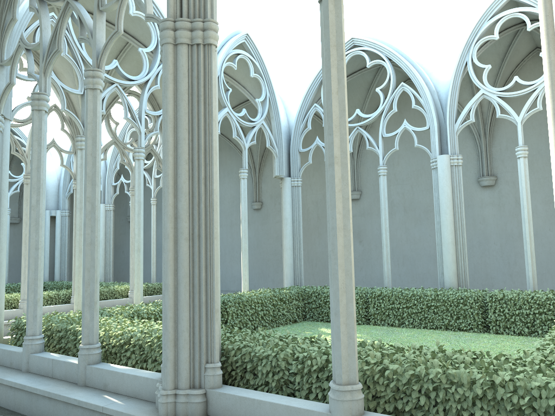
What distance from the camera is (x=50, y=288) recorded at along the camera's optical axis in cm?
1998

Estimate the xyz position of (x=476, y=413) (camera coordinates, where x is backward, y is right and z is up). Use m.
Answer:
(-3.31, 1.37, -1.41)

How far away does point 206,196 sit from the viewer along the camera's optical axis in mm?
4528

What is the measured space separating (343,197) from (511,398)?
177cm

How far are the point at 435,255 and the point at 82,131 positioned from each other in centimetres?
1161

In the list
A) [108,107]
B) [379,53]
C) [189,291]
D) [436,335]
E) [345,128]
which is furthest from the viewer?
[108,107]

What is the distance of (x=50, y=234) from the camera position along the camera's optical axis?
21.9m

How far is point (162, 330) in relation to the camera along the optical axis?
438 cm

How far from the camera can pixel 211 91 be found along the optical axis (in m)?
4.63

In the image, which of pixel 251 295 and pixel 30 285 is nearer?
pixel 30 285

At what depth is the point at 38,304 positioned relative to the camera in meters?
6.30

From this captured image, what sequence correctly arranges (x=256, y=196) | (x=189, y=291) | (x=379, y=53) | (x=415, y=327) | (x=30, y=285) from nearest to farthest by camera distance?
1. (x=189, y=291)
2. (x=30, y=285)
3. (x=415, y=327)
4. (x=379, y=53)
5. (x=256, y=196)

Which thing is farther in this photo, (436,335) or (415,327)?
(415,327)

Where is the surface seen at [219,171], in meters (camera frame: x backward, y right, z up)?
(-21.87, -2.63, 1.66)

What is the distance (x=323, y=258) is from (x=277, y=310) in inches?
281

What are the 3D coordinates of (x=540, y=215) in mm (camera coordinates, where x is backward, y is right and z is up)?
(-14088, 7712, -214)

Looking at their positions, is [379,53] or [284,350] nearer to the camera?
[284,350]

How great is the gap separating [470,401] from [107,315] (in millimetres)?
6264

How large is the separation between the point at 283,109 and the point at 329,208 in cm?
1201

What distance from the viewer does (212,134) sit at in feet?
15.0

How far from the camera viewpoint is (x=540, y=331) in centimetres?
925

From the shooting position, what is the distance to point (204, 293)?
14.5 feet

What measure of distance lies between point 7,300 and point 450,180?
37.5 ft
